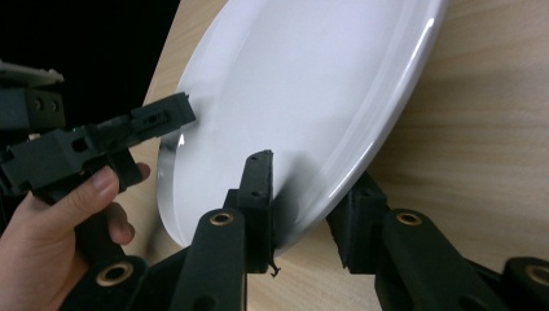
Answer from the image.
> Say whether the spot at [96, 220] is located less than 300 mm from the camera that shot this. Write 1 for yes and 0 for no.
1
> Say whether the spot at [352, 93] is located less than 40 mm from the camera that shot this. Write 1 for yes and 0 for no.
0
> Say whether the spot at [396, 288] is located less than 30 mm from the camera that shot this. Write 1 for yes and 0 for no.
0
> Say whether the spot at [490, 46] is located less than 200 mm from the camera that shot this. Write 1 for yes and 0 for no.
1
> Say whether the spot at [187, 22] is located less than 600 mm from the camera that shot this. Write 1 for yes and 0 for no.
1
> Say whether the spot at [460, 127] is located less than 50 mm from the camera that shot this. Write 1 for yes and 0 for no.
0
